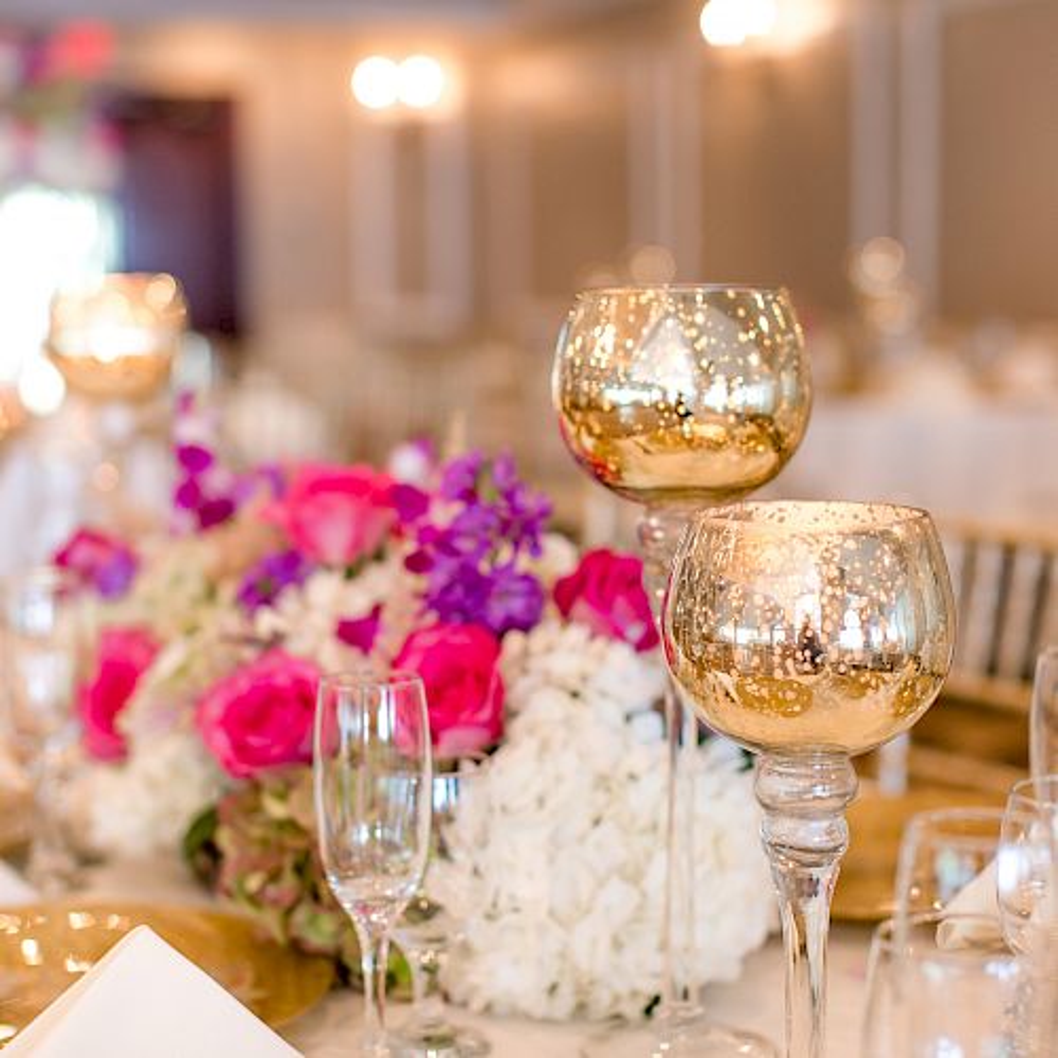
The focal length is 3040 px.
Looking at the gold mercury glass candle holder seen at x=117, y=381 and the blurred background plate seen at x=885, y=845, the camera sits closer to the blurred background plate.
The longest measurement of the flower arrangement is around 45 cm.
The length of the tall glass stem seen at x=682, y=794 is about 27 cm.
